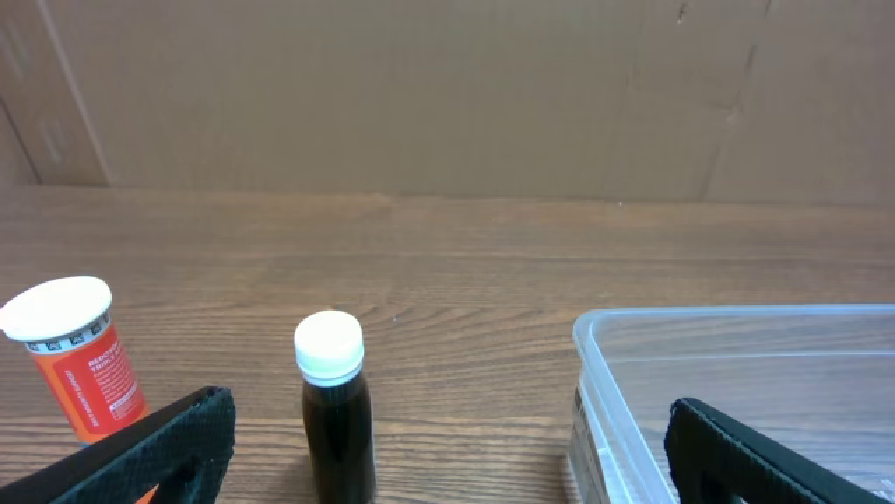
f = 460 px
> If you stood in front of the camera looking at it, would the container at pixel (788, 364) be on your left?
Yes.
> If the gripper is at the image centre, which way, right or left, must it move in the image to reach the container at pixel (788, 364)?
Right.
